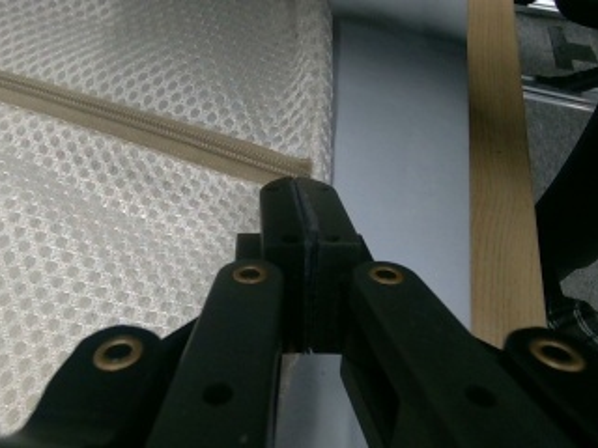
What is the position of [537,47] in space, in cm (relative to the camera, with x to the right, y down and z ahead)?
(62.8, -46.8, 111.9)

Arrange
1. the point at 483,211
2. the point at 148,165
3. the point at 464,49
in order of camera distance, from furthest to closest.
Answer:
the point at 464,49 → the point at 483,211 → the point at 148,165

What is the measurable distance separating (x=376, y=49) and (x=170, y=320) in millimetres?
127

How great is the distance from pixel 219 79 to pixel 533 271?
11.9 cm

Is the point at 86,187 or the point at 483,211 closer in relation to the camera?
the point at 86,187

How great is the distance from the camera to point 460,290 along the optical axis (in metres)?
0.116

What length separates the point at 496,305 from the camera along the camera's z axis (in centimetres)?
12.7

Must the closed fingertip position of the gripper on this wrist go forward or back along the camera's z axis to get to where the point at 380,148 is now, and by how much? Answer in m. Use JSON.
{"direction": "forward", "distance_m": 0.024}

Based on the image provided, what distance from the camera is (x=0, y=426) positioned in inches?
3.06

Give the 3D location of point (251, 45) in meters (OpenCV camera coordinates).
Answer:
(-0.017, -0.063, 0.142)

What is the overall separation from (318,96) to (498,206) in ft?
0.233

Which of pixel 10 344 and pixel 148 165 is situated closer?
pixel 10 344

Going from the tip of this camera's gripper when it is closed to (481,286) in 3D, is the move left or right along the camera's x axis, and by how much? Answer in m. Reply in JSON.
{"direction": "right", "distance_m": 0.054}

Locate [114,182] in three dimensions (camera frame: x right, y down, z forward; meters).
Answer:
(-0.050, -0.011, 0.106)

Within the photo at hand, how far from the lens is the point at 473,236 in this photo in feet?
0.440

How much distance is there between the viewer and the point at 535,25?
3.845 ft

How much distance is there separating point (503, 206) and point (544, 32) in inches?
50.71

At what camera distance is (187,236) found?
0.336ft

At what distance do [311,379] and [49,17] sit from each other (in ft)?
0.477

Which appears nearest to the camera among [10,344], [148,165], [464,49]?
[10,344]

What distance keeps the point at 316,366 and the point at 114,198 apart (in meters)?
0.067

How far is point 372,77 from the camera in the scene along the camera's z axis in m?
0.152

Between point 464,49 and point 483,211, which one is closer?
point 483,211

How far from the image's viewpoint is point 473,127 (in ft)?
0.507

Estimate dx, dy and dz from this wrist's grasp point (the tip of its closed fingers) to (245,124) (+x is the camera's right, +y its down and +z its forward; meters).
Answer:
(-0.017, -0.032, 0.010)

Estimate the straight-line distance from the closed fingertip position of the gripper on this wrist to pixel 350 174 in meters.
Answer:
0.028

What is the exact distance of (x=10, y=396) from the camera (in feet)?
0.265
